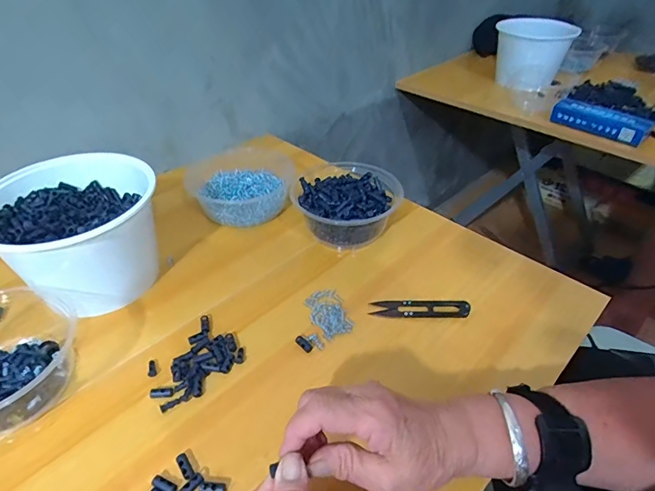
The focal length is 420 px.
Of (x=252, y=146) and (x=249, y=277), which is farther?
(x=252, y=146)

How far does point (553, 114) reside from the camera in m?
0.683

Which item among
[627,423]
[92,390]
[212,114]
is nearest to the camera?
[627,423]

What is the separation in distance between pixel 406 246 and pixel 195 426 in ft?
0.966

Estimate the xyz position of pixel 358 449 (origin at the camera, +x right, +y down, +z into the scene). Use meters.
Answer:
(0.019, 0.128, 0.265)

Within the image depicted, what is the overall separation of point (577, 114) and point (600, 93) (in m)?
0.095

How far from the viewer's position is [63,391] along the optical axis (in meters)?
0.364

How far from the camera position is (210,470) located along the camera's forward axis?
31.7cm

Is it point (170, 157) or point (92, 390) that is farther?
point (170, 157)

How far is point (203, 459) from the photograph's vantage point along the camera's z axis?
0.323 meters

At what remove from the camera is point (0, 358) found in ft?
1.244

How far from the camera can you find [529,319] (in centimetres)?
42.5

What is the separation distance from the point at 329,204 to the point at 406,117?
0.537 metres

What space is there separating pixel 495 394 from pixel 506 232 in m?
0.962

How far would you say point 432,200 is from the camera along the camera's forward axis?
1.146m

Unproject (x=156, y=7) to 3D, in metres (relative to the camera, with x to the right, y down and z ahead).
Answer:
(-0.213, -0.297, 0.525)

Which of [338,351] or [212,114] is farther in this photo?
[212,114]

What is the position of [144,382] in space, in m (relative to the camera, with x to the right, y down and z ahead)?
(-0.160, 0.120, 0.369)

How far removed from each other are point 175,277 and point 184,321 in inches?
2.63

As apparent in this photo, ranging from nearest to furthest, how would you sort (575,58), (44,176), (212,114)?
(44,176) → (212,114) → (575,58)

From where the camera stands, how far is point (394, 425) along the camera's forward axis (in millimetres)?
253

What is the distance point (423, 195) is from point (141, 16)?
78.9 centimetres

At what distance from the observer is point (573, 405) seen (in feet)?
0.958
